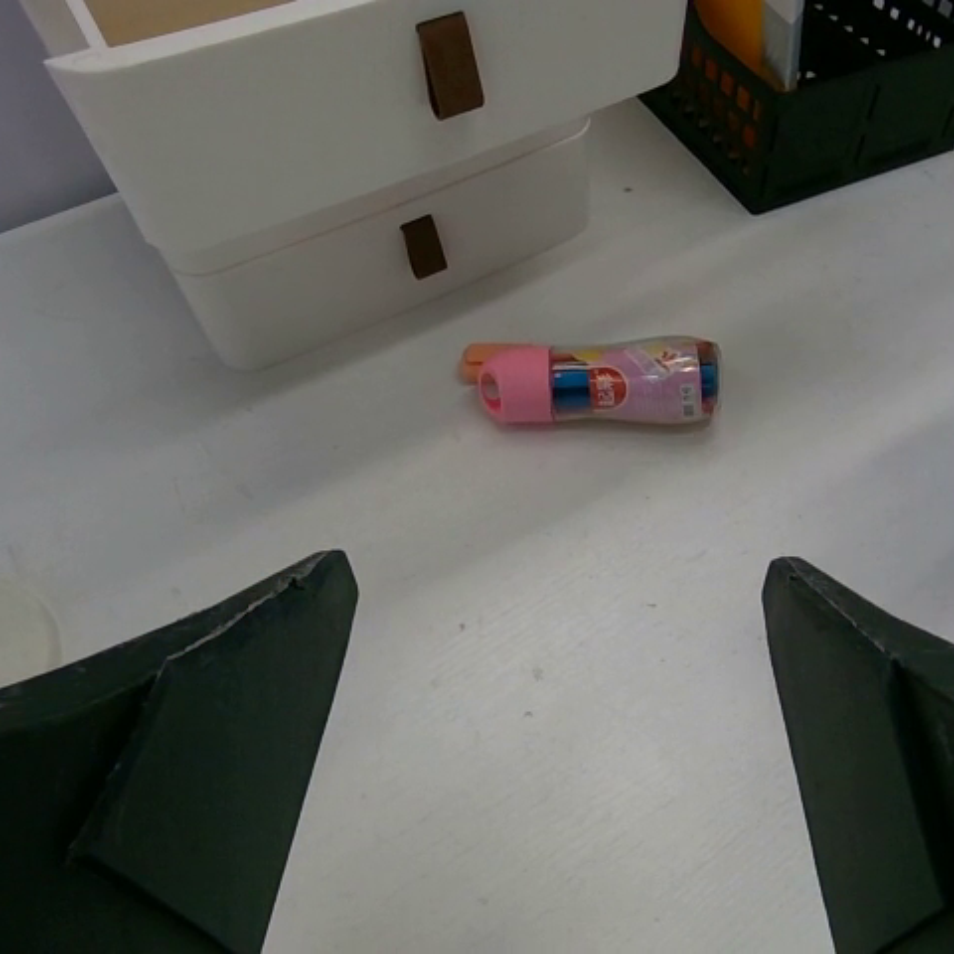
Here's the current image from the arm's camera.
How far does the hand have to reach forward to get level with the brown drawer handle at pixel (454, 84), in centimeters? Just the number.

24.3

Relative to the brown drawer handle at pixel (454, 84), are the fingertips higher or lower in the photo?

lower

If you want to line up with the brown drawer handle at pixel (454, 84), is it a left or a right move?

left

